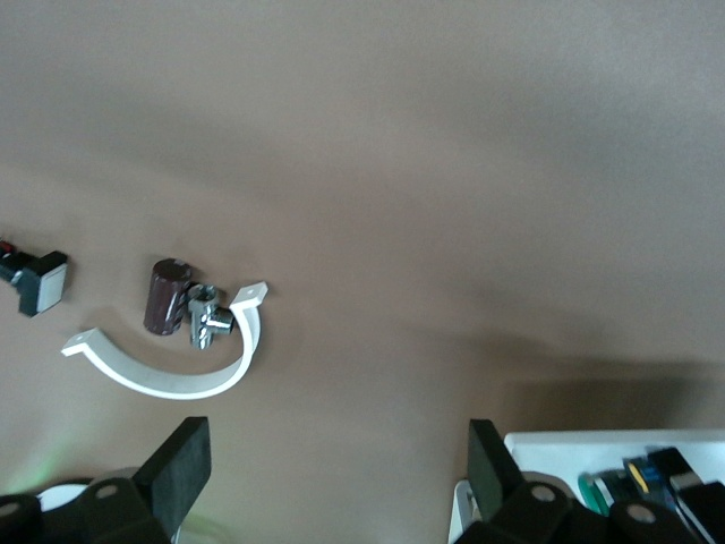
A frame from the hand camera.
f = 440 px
Prompt: closest to cam between the spot at pixel (608, 299) and the spot at pixel (42, 79)? Tell me briefly.
Response: The spot at pixel (42, 79) is nearer the lens.

Prompt: In terms of distance to the camera, which is greater: the spot at pixel (259, 408) or the spot at pixel (279, 523)? Tell me briefly.
Response: The more distant is the spot at pixel (279, 523).

Prompt: is the spot at pixel (546, 187) more distant from the lens than the metal fitting
True or false?
Response: False

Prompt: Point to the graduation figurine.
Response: I can't see the graduation figurine here.

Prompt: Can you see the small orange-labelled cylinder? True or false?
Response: False

Prompt: Locate a dark cylinder and estimate the distance from the camera (m).
Response: (170, 295), 0.345m

